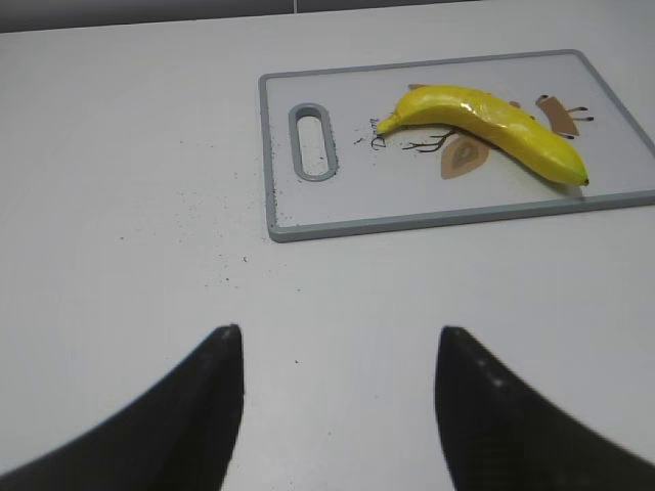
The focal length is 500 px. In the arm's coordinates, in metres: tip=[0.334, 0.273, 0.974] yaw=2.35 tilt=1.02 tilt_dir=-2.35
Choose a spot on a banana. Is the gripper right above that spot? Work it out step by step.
Banana: pixel (491, 123)
Going straight down, the gripper lands: below the image
Offset right in the image ≈ 0.136 m
Offset up in the image ≈ 0.306 m
Image right, in the arm's axes = (cos(yaw), sin(yaw)) = (cos(2.35), sin(2.35)) = (-0.703, 0.711)
Image up, in the arm's axes = (-sin(yaw), cos(yaw)) = (-0.711, -0.703)
Move = offset right * image right + offset up * image up = 0.136 * (-0.703, 0.711) + 0.306 * (-0.711, -0.703) = (-0.313, -0.118) m
New position = tip + move = (0.334, 0.273) + (-0.313, -0.118) = (0.021, 0.155) m
Length of the move = sqrt((-0.313)^2 + (-0.118)^2) = 0.335 m
Lined up (within 0.02 m)? 0.335 >= 0.02, so no
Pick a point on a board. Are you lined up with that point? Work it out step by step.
Board: pixel (461, 217)
Going straight down, the gripper lands: below the image
Offset right in the image ≈ 0.101 m
Offset up in the image ≈ 0.219 m
Image right, in the arm's axes = (cos(yaw), sin(yaw)) = (cos(2.35), sin(2.35)) = (-0.703, 0.711)
Image up, in the arm's axes = (-sin(yaw), cos(yaw)) = (-0.711, -0.703)
Move = offset right * image right + offset up * image up = 0.101 * (-0.703, 0.711) + 0.219 * (-0.711, -0.703) = (-0.227, -0.082) m
New position = tip + move = (0.334, 0.273) + (-0.227, -0.082) = (0.107, 0.191) m
Length of the move = sqrt((-0.227)^2 + (-0.082)^2) = 0.241 m
Lined up (within 0.02 m)? 0.241 >= 0.02, so no
